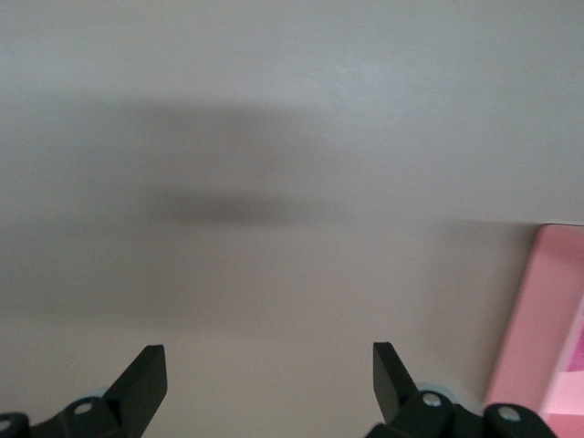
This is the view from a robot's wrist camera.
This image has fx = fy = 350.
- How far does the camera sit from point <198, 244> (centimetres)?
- 44.3 centimetres or so.
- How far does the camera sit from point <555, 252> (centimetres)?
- 41.5 centimetres or so.
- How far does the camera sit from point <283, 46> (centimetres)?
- 37.4 centimetres or so.
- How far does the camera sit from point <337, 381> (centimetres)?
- 51.5 centimetres or so.
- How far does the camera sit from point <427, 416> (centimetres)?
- 9.7 centimetres or so.
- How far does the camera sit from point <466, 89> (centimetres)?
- 39.1 centimetres or so.
